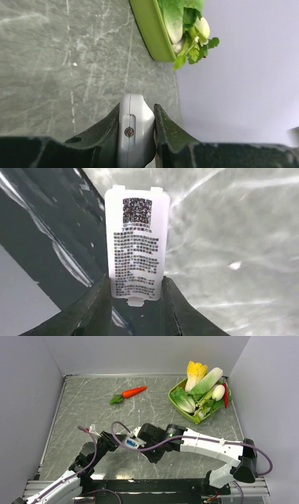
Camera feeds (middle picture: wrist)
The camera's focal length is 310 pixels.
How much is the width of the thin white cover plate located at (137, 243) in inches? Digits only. 1.0
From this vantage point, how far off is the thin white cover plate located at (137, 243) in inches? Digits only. 5.2
